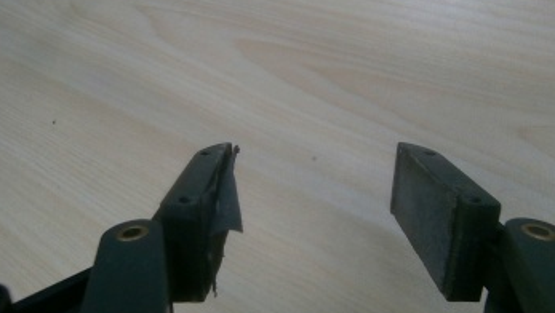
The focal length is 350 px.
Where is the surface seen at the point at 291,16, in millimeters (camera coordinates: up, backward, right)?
(72, -175, 7)

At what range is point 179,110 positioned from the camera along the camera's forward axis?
174 millimetres

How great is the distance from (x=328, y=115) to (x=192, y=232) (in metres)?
0.091

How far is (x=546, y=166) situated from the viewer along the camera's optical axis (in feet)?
0.409

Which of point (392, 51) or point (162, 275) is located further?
point (392, 51)

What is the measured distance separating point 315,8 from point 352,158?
0.269 feet

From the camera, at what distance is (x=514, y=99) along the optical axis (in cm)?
13.5

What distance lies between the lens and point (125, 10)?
0.208 m

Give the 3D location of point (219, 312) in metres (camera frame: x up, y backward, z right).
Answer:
(-0.059, -0.133, -0.022)

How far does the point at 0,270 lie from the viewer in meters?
0.161

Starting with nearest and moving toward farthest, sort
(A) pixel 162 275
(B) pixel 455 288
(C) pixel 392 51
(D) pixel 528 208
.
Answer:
(A) pixel 162 275
(B) pixel 455 288
(D) pixel 528 208
(C) pixel 392 51

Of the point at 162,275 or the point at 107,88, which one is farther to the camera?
the point at 107,88

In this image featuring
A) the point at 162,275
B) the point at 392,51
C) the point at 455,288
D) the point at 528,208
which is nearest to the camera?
the point at 162,275

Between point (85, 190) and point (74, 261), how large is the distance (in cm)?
3.3

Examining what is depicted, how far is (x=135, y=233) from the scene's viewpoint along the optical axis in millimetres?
78

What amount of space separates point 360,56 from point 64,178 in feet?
0.512

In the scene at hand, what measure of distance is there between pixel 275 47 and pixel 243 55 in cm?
1.7

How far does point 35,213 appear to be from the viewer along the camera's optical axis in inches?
6.71

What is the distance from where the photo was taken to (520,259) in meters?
0.074

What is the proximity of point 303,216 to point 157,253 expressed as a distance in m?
0.078

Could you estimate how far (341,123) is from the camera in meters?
0.149

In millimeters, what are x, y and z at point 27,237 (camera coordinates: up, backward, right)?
(-38, -166, -118)
